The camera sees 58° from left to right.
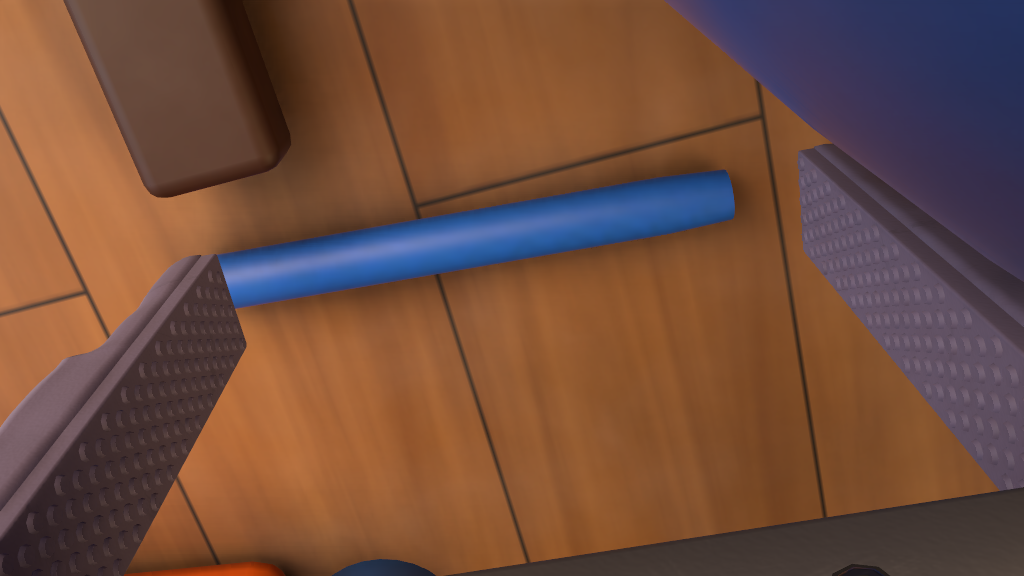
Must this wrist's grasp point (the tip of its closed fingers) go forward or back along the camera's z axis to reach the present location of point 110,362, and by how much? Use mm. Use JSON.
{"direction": "back", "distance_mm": 48}

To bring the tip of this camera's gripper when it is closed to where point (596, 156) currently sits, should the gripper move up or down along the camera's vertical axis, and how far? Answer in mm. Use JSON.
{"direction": "up", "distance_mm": 29}

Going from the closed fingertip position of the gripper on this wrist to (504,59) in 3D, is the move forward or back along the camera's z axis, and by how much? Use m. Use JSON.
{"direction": "forward", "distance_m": 0.040}

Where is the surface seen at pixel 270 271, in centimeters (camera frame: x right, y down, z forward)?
(-6.6, -0.5, 25.4)

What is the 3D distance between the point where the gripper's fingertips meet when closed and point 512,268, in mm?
64

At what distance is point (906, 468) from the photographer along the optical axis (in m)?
0.303

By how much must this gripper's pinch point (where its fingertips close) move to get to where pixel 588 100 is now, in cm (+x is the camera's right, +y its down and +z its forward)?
(2.1, -4.3, 4.5)

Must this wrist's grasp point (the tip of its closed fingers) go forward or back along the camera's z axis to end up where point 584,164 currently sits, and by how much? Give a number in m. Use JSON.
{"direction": "forward", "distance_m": 0.052}

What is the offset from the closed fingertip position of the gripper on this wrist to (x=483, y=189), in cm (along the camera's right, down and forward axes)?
(-0.8, -2.0, 5.4)

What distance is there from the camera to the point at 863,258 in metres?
0.165

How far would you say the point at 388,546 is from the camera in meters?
0.310

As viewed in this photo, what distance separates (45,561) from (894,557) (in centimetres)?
10.8

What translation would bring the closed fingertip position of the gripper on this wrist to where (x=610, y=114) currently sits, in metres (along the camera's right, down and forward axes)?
(0.027, -0.039, 0.047)

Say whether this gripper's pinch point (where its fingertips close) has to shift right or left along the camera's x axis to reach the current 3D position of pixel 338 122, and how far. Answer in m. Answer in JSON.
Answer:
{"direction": "left", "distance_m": 0.047}

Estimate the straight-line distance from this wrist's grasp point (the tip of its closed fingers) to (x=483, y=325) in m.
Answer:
0.074

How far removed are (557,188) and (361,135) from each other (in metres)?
0.056

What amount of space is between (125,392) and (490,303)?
136 mm

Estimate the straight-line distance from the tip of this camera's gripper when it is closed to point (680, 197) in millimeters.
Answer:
63

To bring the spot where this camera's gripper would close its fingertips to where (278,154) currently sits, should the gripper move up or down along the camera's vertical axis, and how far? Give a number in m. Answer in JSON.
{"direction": "up", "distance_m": 0.024}

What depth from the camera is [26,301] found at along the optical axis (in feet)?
0.891
